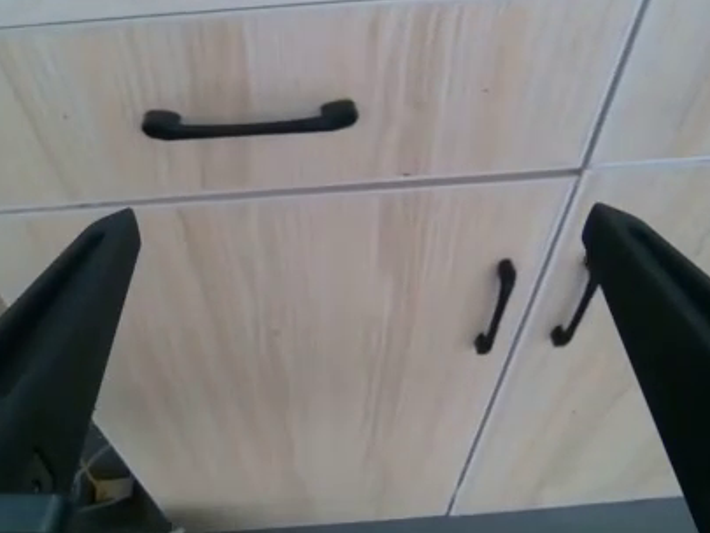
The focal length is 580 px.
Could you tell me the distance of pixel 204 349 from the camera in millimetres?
609

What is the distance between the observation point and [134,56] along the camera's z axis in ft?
1.040

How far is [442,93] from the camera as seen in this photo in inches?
14.80

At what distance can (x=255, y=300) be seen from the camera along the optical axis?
21.46 inches

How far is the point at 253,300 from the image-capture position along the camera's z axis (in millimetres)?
545

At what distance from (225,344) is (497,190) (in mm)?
321

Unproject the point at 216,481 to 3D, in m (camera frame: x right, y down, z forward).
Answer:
(-0.226, 0.348, 0.929)

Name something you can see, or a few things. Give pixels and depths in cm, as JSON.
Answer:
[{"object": "drawer", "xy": [379, 74], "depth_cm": 35.4}]

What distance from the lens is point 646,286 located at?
10.4cm

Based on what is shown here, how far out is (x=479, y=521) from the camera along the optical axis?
3.377ft

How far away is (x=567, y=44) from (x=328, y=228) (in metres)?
0.217

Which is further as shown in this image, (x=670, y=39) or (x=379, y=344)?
(x=379, y=344)

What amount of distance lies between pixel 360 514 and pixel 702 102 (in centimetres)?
84.1

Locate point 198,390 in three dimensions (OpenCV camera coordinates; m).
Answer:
(-0.188, 0.148, 0.683)

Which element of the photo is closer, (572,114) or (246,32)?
(246,32)

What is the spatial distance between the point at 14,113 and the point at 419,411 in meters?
0.618

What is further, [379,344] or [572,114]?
[379,344]

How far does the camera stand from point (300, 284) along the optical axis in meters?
0.533
